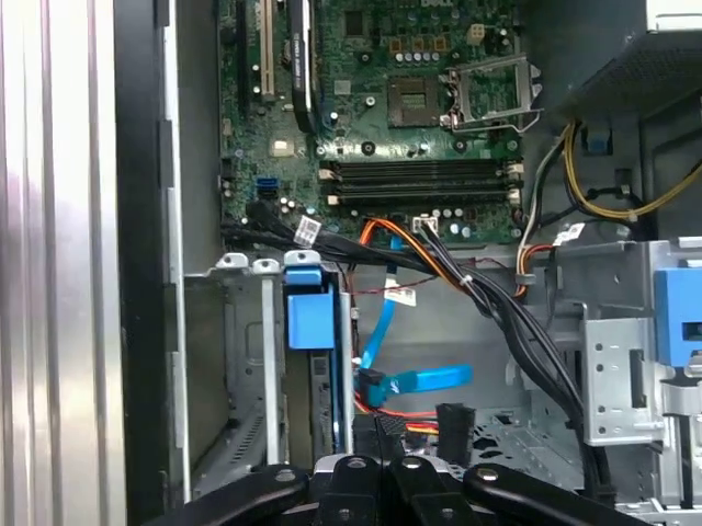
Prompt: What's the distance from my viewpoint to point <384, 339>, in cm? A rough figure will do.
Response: 37 cm

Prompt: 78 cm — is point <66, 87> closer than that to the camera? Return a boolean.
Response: True

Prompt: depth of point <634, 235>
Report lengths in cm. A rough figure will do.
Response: 34 cm

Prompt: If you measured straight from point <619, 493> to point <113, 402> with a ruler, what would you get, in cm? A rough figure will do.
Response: 37 cm

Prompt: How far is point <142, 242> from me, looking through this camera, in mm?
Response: 195 mm

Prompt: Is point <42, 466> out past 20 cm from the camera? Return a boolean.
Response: True

